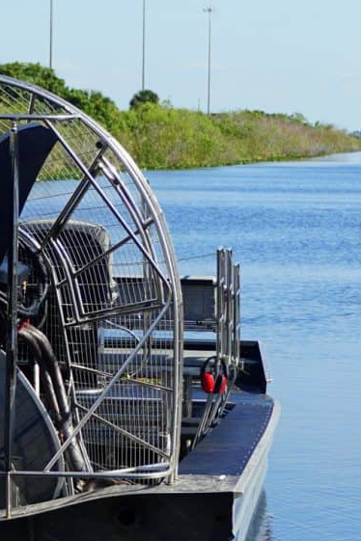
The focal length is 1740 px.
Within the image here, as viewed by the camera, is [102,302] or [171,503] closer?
[171,503]

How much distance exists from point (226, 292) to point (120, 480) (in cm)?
271

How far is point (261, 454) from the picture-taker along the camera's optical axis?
39.8 ft

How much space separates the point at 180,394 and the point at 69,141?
36.5 ft

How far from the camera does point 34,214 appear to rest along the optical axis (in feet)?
41.3

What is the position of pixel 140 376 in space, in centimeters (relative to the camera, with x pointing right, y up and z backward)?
(-29, -77, -1258)

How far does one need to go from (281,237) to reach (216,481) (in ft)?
118

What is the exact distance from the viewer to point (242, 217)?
2104 inches

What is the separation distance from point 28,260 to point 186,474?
1.65 meters

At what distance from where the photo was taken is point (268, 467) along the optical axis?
1537cm

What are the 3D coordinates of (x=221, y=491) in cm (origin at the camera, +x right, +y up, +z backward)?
(23, -123, -968)

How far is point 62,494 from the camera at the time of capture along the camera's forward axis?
400 inches

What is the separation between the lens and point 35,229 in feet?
39.2

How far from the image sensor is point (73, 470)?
1048 cm

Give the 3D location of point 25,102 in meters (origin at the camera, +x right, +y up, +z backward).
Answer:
(-1.09, 1.18, -12.17)

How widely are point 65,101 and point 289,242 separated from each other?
111 ft

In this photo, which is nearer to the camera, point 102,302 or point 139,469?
point 139,469

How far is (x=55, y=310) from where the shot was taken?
11.1m

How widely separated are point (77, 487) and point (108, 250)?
1.52 m

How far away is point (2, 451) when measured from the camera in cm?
988
